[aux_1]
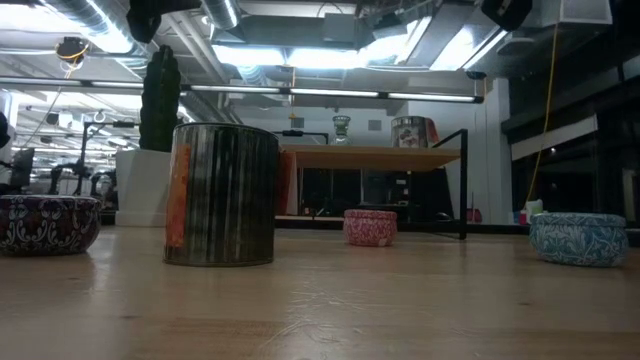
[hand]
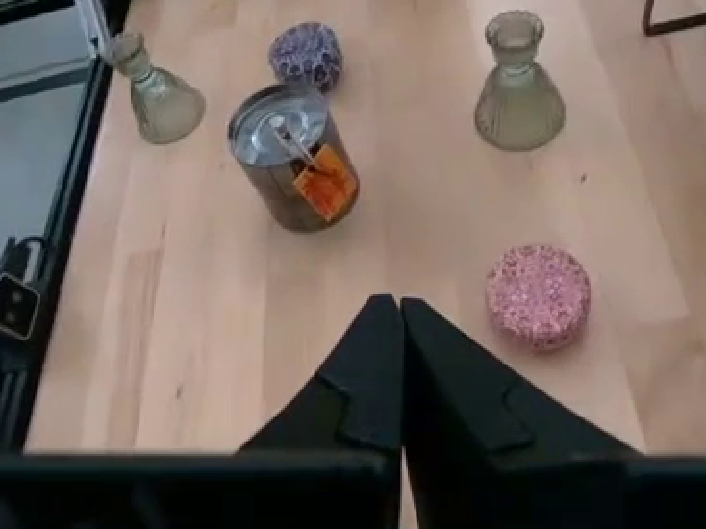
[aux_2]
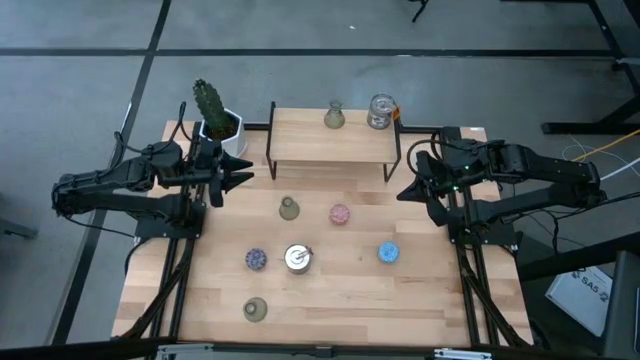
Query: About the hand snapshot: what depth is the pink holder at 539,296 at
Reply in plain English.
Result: About 0.37 meters from the camera.
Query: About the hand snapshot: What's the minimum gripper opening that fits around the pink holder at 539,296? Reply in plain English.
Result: My estimate is 0.06 meters.
